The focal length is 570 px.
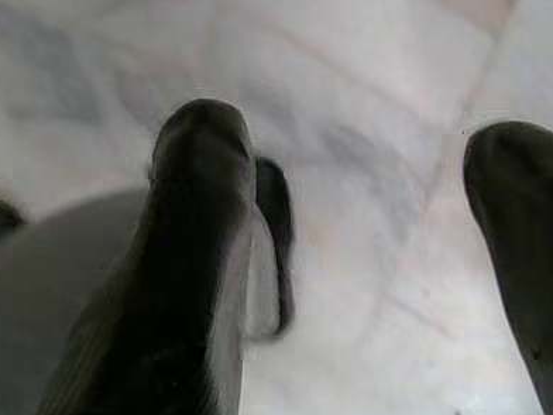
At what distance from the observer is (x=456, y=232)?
0.613 m

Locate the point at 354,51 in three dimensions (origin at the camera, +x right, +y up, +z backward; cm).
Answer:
(8.4, 16.7, -59.9)

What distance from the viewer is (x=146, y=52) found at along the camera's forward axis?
62.1 cm

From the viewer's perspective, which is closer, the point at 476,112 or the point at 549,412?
the point at 549,412

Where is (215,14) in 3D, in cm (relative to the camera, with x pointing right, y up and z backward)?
(-6.7, 21.0, -60.8)

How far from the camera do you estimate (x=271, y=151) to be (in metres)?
0.619

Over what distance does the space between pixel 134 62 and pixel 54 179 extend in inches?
6.37

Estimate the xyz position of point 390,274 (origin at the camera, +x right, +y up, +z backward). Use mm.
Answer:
(123, -72, -624)

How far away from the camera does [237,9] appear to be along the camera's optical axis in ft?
1.984

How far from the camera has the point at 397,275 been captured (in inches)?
24.55

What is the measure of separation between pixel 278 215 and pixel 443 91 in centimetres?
22.1

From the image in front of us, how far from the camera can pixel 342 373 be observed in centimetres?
64.1

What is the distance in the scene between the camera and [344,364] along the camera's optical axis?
64.0 centimetres

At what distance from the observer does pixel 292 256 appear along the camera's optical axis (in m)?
0.632

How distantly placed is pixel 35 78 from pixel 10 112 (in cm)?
4.9

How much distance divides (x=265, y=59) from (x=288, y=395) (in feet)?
1.210

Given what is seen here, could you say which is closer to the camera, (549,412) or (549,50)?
(549,412)

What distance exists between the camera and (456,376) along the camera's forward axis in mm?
631

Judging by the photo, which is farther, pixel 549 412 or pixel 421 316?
pixel 421 316

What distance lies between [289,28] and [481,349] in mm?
401

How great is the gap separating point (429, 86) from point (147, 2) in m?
0.322
